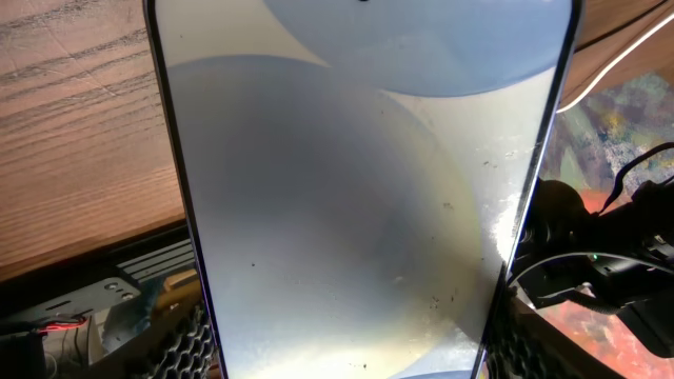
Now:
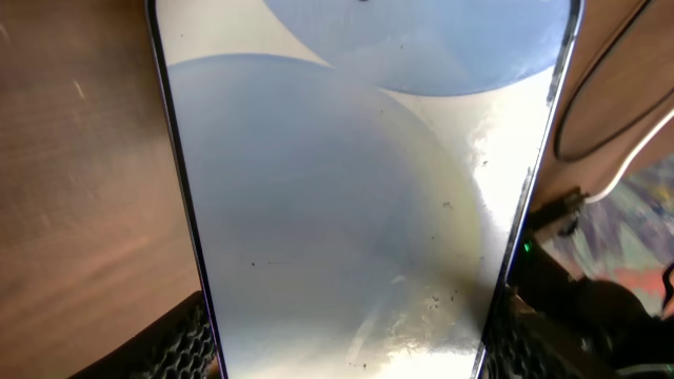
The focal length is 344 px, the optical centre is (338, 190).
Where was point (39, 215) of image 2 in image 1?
out of view
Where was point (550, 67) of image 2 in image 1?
moved
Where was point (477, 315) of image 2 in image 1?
moved
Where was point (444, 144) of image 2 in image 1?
moved
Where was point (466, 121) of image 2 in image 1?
moved
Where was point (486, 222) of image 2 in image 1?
moved
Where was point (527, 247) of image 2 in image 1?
hidden
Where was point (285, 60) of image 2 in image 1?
moved
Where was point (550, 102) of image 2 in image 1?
moved
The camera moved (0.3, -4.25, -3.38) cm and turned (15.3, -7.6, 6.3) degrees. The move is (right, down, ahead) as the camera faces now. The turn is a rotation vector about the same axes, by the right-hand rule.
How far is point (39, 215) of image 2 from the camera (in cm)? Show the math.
Same point in image 1: out of view, so can't triangulate
Depth by eye ~ 13.7 cm
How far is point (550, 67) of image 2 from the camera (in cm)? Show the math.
Same point in image 1: it moved, so can't triangulate
Depth by eye ~ 6.5 cm
